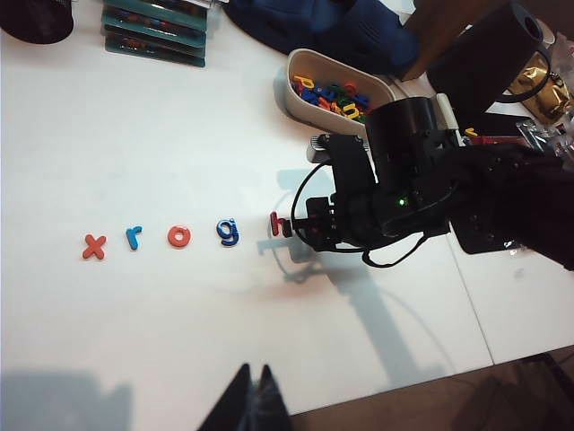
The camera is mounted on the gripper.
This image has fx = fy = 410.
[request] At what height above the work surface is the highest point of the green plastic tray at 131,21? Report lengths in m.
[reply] 0.033 m
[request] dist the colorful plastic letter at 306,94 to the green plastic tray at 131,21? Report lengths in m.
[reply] 0.256 m
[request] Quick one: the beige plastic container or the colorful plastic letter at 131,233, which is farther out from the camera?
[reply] The beige plastic container
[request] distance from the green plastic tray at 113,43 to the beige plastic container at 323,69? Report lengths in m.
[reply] 0.301 m
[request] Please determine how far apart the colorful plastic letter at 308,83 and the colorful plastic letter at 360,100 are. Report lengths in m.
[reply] 0.093 m
